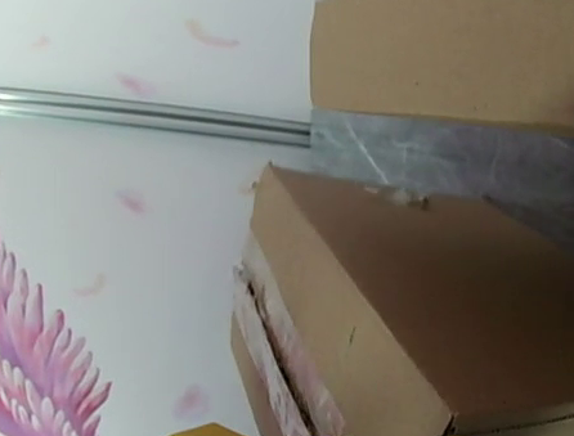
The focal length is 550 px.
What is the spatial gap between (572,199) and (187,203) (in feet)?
1.926

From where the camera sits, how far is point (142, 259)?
746mm

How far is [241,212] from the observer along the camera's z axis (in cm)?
80.1

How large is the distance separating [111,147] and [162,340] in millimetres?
288

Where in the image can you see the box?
(467, 311)

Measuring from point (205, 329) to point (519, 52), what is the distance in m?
0.687

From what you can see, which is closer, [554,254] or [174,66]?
[554,254]

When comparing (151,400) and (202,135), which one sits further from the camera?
(202,135)

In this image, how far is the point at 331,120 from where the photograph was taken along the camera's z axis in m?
0.715

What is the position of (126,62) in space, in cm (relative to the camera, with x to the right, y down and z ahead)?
(-22.2, -20.2, 68.5)

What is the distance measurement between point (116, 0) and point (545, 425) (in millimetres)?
602

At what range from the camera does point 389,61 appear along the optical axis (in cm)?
16.5

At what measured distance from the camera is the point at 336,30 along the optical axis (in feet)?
0.682

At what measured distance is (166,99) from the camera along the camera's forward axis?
776mm

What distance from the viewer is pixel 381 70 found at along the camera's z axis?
0.560 ft

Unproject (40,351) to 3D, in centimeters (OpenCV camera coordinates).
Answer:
(-35.1, 18.5, 67.4)

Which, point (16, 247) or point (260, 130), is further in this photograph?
point (260, 130)

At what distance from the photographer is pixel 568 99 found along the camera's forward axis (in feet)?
0.295
